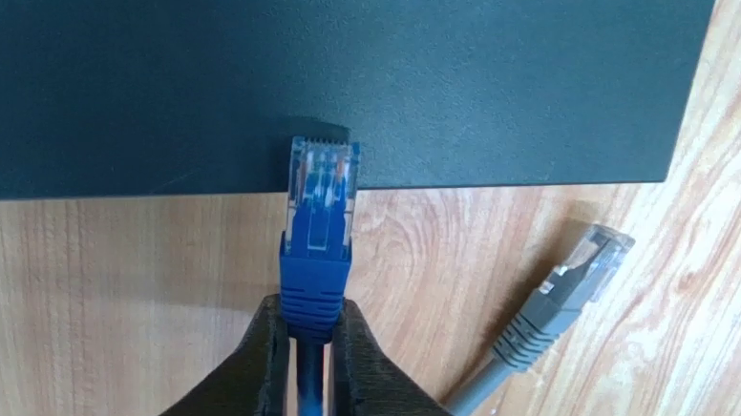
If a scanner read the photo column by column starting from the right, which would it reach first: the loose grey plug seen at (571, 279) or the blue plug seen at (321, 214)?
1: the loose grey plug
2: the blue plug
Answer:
1
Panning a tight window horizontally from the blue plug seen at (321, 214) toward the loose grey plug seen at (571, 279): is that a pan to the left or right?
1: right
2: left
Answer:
1
